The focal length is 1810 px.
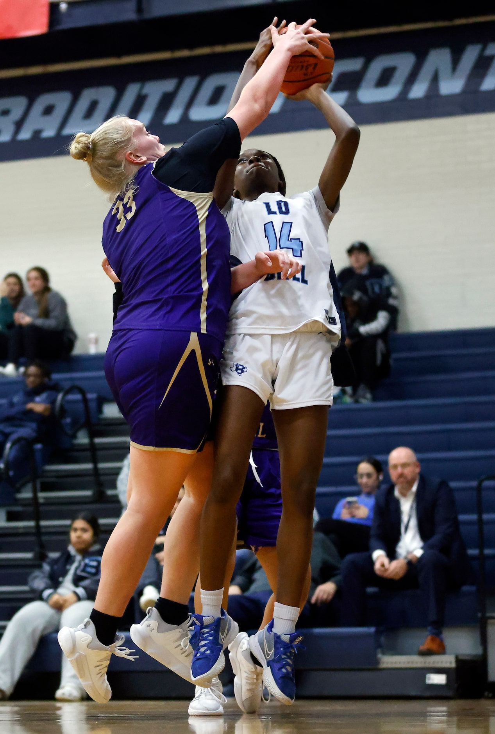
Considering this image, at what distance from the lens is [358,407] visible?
16.8 meters

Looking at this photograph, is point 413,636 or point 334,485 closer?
point 413,636

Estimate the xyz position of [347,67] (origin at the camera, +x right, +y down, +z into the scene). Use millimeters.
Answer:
(1107, -3307, 20012)

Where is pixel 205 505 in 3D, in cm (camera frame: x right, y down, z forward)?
(-14, 46, 606)

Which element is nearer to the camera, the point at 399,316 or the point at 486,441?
the point at 486,441

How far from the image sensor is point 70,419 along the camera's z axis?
18.0 m

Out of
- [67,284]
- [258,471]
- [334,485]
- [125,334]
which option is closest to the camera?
[125,334]

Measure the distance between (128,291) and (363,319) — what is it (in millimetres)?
11967

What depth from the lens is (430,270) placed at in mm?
19723

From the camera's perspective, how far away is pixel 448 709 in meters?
7.61

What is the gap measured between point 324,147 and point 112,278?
1362 centimetres

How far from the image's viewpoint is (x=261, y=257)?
591 centimetres

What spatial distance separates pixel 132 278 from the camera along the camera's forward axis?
5929mm

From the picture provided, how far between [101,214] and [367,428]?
633cm

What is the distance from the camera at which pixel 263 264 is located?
5944 millimetres

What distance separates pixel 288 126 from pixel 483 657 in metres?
10.9

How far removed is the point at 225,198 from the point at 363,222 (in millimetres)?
13914

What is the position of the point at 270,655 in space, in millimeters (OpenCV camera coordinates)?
(79, 974, 6123)

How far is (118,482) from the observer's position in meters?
14.7

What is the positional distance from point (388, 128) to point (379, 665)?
10.1 meters

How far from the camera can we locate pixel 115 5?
1951cm

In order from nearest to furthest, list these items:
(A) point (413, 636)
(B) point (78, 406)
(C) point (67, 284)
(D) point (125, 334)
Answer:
(D) point (125, 334) → (A) point (413, 636) → (B) point (78, 406) → (C) point (67, 284)
